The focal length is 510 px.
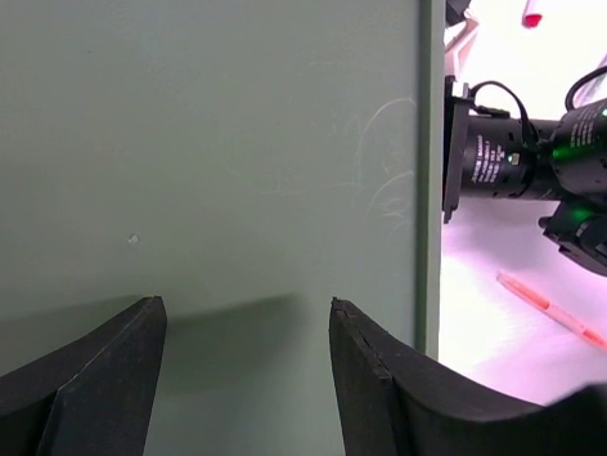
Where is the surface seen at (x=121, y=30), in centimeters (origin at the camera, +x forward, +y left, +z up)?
(13.9, 5.1, 5.5)

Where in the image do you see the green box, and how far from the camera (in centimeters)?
[170, 106], 14.5 centimeters

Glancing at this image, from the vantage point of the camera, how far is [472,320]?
0.44 meters

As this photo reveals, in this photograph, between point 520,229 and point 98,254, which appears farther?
point 520,229

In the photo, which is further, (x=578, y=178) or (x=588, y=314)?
(x=588, y=314)

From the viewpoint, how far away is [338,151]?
0.533ft

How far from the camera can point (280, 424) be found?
0.16m

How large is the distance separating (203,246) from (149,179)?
2.6 cm

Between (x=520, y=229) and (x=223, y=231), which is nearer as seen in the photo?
(x=223, y=231)

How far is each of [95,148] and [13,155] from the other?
0.02 metres

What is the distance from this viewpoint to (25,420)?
0.06 m

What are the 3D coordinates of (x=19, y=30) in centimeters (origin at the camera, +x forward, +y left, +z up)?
(13.1, 7.6, 5.3)

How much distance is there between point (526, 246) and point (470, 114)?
15.7cm

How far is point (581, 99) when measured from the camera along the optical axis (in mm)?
456

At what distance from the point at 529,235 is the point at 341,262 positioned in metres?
0.34

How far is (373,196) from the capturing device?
6.60 inches

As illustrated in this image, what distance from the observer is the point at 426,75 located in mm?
168

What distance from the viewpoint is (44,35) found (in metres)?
0.13
